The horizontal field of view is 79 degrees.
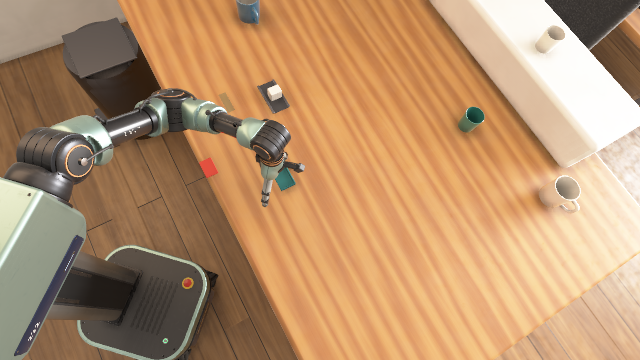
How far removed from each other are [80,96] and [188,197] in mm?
873

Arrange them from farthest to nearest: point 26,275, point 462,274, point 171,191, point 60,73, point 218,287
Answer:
point 60,73
point 171,191
point 218,287
point 462,274
point 26,275

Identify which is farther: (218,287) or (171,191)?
(171,191)

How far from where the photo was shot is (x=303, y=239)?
1.183m

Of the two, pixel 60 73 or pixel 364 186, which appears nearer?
pixel 364 186

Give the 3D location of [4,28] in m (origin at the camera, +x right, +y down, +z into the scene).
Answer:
(-1.661, -0.798, 2.060)

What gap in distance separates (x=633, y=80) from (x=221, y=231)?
2.854m

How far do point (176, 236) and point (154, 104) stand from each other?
3.945 ft

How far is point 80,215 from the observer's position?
77.5 cm

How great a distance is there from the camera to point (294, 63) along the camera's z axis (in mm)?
1400

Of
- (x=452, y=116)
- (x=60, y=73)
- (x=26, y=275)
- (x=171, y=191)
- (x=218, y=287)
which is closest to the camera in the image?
(x=26, y=275)

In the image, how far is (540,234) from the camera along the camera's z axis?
126.5cm

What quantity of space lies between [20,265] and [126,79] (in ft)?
4.063

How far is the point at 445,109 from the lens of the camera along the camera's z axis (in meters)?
1.396

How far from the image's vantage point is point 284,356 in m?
1.841

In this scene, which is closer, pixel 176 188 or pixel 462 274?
pixel 462 274

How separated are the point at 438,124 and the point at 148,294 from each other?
134.9 cm

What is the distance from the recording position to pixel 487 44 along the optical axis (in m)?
1.390

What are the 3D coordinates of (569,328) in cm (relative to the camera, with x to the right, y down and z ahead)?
(128.7, 76.6, 201.9)

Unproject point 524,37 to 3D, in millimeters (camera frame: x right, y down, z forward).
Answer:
(693, -483, 1326)

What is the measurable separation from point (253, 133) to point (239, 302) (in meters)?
1.268

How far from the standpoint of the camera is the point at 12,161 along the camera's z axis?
2.033 meters

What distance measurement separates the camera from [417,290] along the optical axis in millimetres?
1164
